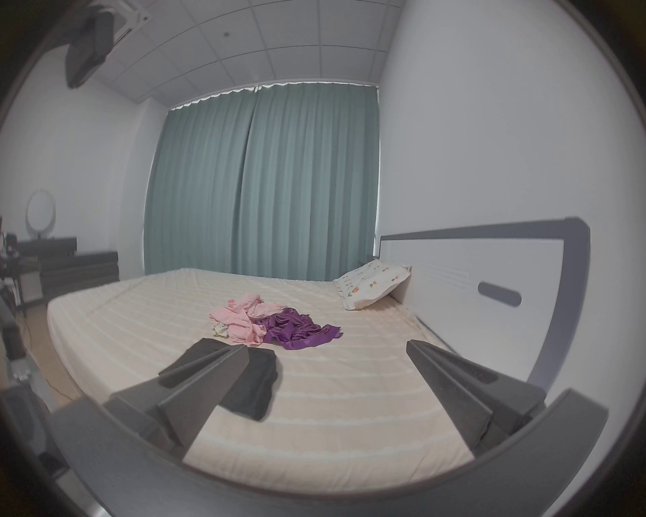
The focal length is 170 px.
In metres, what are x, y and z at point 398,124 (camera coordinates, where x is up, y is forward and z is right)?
(1.104, 1.145, 0.627)

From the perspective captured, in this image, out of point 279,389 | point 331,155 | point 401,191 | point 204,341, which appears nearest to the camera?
point 279,389

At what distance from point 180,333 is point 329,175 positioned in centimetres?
188.5

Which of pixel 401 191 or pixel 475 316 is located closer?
pixel 475 316

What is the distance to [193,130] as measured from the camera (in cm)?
177.9

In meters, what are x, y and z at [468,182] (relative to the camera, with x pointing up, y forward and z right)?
(0.274, 0.476, 0.522)

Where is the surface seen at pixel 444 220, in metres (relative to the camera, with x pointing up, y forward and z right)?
(0.162, 0.641, 0.518)

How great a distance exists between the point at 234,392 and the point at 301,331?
1.094ft

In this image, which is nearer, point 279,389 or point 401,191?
point 279,389

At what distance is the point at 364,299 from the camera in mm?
917

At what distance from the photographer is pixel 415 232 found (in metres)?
0.890

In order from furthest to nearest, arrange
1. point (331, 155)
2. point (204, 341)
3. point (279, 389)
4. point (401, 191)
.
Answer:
point (331, 155), point (401, 191), point (204, 341), point (279, 389)

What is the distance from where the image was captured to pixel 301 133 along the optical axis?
1.786 meters

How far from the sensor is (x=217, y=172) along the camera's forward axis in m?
1.841

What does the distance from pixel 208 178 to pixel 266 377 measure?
2.368 meters

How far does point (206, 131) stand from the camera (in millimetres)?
1784

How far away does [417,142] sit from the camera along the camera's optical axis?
2.824ft

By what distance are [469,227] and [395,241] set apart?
2.358 feet

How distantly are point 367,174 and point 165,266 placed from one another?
298.6cm

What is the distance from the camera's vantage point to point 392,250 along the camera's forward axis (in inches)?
48.18

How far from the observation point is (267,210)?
1881 mm

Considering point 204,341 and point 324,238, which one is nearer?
point 204,341

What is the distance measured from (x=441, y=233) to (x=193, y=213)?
2.548 meters
